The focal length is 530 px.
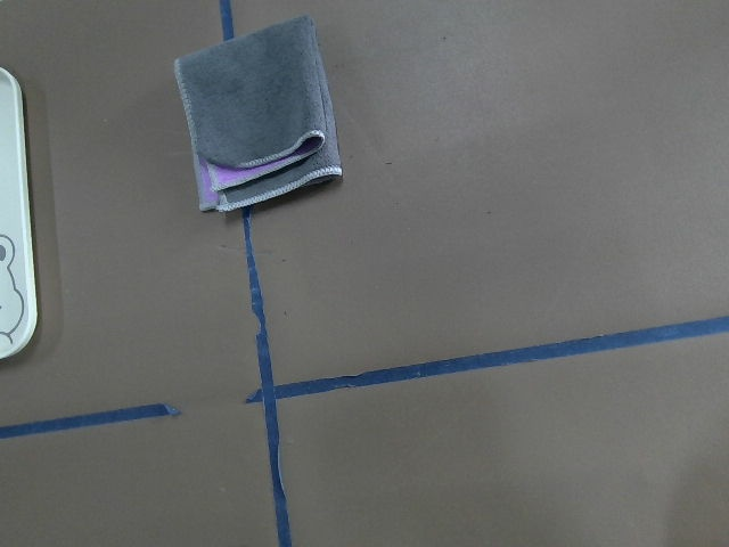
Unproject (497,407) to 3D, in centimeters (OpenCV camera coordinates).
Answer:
(9.0, 9.3, 36.0)

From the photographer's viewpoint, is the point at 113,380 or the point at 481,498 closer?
the point at 481,498

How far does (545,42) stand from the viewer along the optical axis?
1.265 ft

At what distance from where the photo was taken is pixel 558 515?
343 millimetres

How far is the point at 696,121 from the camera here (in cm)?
35.6

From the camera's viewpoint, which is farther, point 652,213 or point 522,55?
point 522,55

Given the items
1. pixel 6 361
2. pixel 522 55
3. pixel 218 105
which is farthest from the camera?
pixel 6 361

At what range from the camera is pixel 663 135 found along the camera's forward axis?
0.360 m

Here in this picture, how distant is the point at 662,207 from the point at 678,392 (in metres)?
0.122

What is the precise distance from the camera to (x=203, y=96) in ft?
1.381

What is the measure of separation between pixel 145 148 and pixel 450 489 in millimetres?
362

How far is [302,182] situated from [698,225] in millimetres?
275

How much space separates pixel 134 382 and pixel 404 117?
297mm

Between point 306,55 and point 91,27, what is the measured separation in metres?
0.225

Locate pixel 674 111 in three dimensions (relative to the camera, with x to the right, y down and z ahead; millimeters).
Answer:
(212, -110, 360)

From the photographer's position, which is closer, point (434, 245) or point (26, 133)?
point (434, 245)

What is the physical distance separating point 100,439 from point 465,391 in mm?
291

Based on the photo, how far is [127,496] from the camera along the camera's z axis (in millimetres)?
410

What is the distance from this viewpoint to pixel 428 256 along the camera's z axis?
0.383m

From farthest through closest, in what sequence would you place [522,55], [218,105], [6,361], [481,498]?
1. [6,361]
2. [218,105]
3. [522,55]
4. [481,498]

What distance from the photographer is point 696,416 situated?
334 millimetres

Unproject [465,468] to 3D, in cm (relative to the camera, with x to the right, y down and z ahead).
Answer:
(6.8, 13.5, 35.9)

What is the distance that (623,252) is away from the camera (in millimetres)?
356
